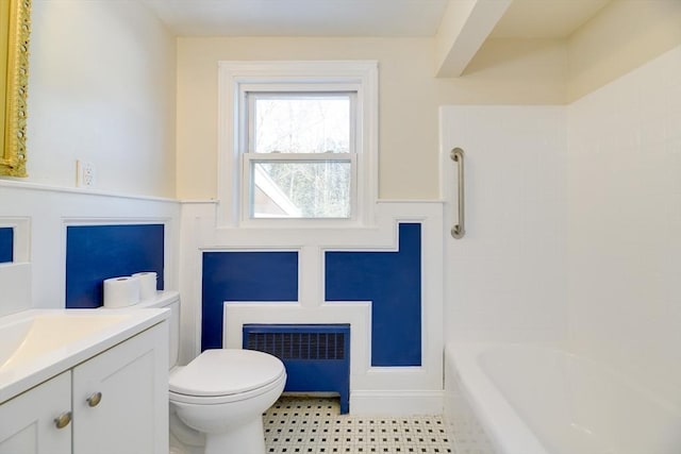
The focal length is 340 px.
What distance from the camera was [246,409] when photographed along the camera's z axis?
1.29m

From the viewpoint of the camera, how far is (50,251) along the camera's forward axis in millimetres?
1098

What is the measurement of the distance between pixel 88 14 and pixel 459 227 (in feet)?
6.17

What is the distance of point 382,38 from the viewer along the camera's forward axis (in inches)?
74.1

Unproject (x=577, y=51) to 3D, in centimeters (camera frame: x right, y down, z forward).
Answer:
(126, -94, 180)

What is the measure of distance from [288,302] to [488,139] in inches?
56.3

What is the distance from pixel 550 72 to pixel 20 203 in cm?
241

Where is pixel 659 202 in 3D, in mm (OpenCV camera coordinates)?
(1256, -96, 1329)

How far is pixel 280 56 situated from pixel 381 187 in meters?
0.93

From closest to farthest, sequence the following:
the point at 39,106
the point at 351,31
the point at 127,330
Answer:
the point at 127,330 < the point at 39,106 < the point at 351,31

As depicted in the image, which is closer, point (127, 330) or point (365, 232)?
point (127, 330)

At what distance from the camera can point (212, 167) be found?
191 centimetres

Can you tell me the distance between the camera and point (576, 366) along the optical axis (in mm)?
1729

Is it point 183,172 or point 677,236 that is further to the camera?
point 183,172

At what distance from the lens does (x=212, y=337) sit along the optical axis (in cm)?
188

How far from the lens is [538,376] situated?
1749 mm

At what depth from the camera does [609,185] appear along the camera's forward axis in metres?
1.58

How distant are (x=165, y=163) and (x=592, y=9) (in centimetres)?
227

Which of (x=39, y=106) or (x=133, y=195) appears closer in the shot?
(x=39, y=106)

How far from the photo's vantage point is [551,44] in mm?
1869

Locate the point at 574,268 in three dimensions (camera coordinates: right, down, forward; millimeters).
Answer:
(1267, 225, 1830)

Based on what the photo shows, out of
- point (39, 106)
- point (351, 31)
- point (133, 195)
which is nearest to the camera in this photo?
point (39, 106)

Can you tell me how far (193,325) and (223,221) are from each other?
0.60 meters
